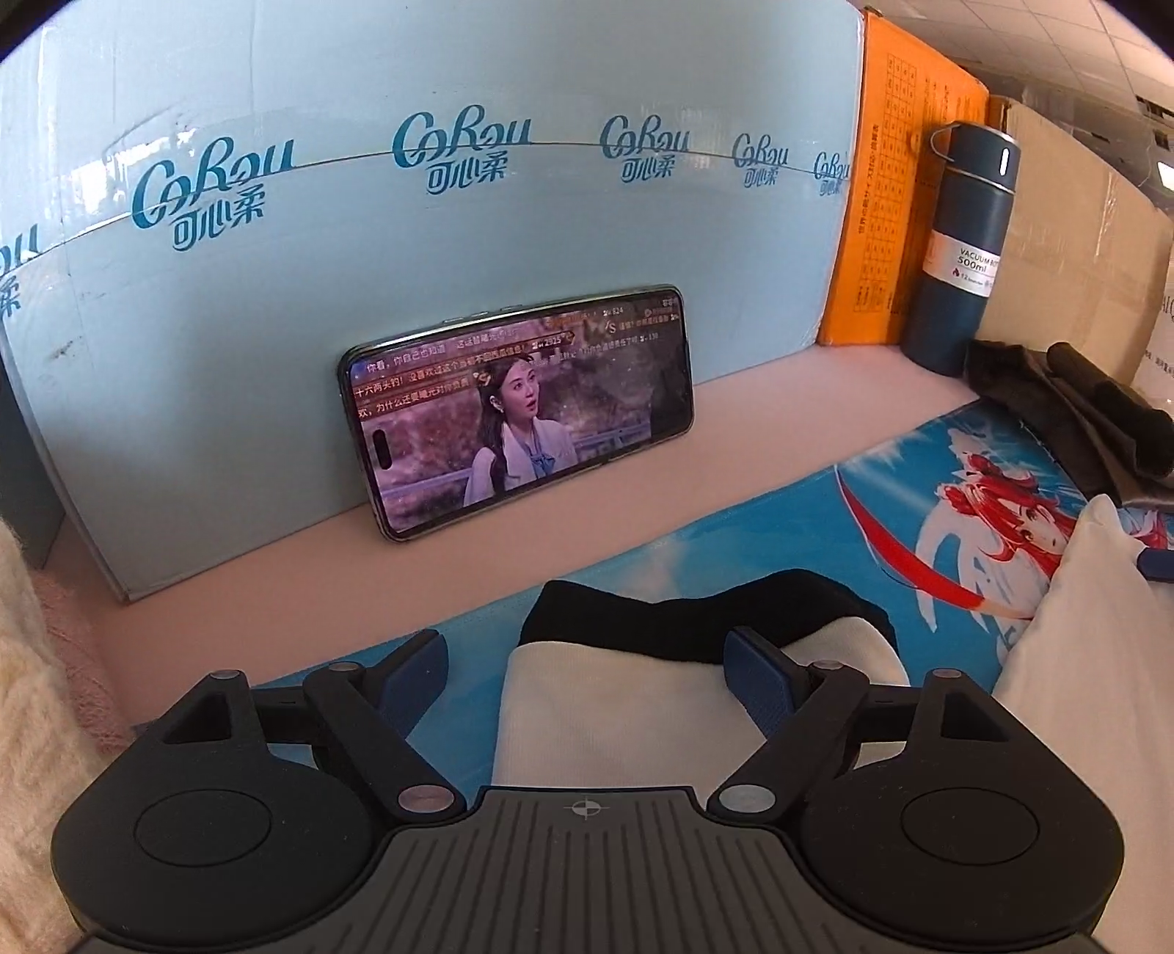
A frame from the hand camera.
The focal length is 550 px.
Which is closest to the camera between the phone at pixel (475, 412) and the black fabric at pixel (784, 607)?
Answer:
black fabric
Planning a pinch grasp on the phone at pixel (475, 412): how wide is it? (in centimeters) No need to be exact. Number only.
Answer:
7
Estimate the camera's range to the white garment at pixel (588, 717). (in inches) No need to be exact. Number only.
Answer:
5
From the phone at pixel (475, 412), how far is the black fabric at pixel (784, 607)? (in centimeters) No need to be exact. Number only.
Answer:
12
